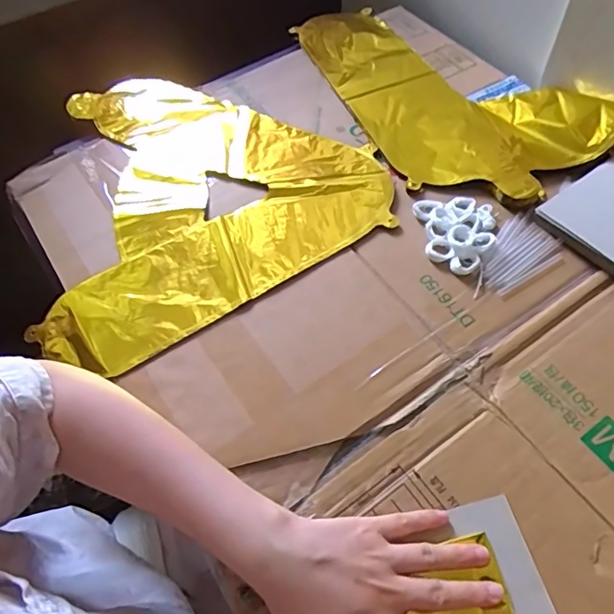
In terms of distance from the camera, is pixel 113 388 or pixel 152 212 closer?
pixel 113 388

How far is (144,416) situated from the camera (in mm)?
379

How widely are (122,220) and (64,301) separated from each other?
10.6cm

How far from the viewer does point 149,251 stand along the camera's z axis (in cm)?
52.8

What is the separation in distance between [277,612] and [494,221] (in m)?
0.400

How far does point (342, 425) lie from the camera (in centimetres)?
42.6

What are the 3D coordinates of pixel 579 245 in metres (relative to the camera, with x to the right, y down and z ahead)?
(0.264, -0.060, 0.510)

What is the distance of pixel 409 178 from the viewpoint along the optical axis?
1.825ft

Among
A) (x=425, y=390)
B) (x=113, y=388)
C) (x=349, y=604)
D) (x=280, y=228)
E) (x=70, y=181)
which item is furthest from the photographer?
(x=70, y=181)

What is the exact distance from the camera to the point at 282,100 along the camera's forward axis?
648 mm

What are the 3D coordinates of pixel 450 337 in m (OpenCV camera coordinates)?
(0.126, 0.027, 0.463)

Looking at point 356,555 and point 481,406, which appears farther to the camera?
point 481,406

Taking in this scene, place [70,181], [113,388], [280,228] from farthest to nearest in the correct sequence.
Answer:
[70,181] → [280,228] → [113,388]

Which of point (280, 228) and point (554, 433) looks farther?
point (280, 228)

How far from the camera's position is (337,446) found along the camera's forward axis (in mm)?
419

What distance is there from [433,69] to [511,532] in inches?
21.77

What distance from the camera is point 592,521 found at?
37.6 cm

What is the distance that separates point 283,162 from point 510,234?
0.825 ft

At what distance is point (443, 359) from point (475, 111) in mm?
330

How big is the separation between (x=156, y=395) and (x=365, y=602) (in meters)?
0.231

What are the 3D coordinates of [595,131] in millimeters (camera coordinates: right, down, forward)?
(309, -188, 564)

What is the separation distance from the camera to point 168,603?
44.4cm

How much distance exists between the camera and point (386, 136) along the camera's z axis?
0.599 metres
